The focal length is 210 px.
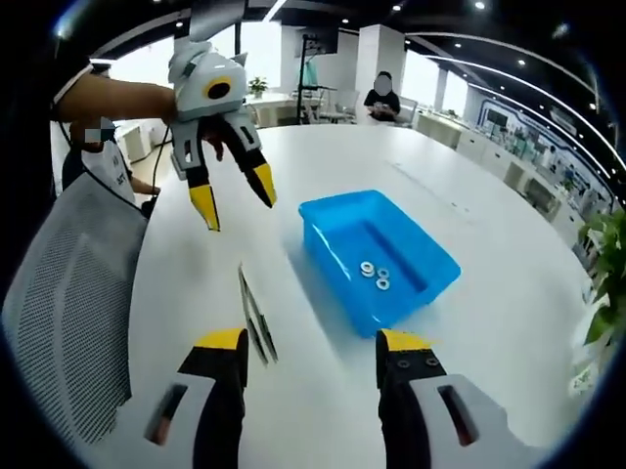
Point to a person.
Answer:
[381,93]

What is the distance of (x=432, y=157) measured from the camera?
2.039ft

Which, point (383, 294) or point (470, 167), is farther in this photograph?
point (470, 167)

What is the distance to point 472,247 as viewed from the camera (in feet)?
0.921

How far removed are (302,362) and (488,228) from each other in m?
0.438

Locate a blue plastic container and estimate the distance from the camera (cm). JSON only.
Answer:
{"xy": [430, 256], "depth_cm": 21.1}

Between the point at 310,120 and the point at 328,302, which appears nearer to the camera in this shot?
the point at 328,302

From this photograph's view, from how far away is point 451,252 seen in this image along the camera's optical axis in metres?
0.270

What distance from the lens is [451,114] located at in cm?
357.2

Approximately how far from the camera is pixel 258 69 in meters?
2.586

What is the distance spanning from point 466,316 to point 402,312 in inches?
5.10

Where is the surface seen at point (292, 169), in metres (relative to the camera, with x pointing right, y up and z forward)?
(-0.049, 0.154, 0.439)

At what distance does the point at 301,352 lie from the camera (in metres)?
0.167

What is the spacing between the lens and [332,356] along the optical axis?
0.165m

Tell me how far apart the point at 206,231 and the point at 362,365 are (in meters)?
0.269

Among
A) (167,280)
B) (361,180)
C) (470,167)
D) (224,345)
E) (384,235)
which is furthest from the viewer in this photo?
(470,167)

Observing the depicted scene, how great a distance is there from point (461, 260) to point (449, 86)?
6048 mm

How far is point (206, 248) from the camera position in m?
0.253

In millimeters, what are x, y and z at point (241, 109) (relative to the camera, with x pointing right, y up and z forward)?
(-86, 151, 197)
